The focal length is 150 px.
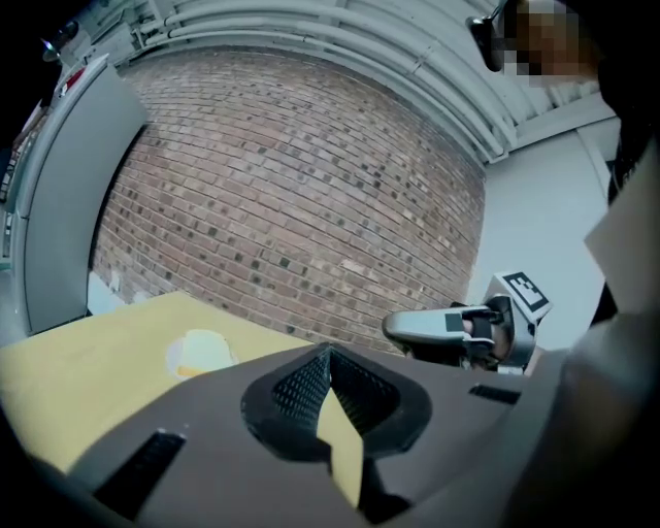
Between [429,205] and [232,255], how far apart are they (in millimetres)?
1189

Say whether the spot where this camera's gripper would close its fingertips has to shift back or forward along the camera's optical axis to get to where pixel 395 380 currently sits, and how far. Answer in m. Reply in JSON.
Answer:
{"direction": "back", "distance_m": 0.051}

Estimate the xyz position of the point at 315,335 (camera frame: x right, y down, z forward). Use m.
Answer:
(-0.081, 0.373, 0.772)

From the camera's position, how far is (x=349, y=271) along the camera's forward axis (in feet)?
2.59

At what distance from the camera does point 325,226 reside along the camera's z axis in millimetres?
749

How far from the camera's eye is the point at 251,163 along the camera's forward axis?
655mm

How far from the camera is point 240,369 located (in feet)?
0.21

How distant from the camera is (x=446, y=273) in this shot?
95.1 cm

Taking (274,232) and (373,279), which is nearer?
(274,232)

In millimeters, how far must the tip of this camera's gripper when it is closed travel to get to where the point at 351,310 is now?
728

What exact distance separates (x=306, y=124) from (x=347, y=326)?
115.9 cm

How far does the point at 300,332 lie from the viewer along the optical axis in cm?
75.4

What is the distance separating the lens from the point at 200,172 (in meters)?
0.60

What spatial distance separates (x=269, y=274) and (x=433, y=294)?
1.02 meters

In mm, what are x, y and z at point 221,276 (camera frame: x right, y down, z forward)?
(-523, 58, 656)

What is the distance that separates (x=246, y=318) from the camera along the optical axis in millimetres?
693

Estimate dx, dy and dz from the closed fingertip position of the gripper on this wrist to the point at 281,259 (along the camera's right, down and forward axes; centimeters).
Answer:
(-24.1, -7.9, 60.3)

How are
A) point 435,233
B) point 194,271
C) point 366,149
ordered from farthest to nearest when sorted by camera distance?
point 435,233 > point 366,149 > point 194,271

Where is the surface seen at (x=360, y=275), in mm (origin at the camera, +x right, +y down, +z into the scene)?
(156, 59, 803)

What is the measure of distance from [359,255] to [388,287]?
0.26m

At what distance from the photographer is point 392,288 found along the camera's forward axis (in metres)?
0.85

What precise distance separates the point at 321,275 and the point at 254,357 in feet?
1.56

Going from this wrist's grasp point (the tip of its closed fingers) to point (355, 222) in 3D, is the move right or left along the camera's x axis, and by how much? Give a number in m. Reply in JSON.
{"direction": "right", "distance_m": 0.119}

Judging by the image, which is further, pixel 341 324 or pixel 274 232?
pixel 341 324

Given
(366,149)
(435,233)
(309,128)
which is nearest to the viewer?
(309,128)

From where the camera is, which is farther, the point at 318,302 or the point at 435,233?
the point at 435,233

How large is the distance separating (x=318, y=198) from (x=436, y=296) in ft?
3.24
